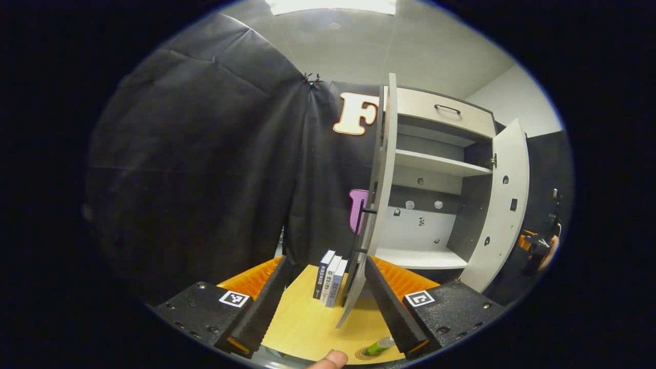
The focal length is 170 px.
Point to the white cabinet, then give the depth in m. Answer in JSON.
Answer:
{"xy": [441, 110], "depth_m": 0.464}

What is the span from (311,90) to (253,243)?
1120 millimetres

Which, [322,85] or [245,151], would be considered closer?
[245,151]

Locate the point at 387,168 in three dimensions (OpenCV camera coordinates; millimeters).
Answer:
(107, -38, 276)

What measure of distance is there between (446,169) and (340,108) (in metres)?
0.72

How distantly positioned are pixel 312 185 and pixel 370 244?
69.4 centimetres

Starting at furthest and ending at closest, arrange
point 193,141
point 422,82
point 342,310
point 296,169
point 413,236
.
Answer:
point 422,82 > point 296,169 > point 413,236 > point 342,310 > point 193,141

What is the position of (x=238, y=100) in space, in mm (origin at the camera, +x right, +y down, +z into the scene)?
(-310, -346, 431)

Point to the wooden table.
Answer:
(307, 318)

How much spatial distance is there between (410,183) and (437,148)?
27.5 cm

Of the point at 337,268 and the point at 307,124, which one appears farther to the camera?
the point at 307,124

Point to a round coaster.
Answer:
(360, 354)

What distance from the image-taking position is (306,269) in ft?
2.92

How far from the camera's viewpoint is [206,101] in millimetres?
312

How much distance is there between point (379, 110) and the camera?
0.53 meters

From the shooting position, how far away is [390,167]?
27.5 centimetres

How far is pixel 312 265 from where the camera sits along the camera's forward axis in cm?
95.4

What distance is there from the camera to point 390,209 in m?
0.76

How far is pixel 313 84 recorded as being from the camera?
3.113 feet

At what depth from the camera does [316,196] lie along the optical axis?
0.94m
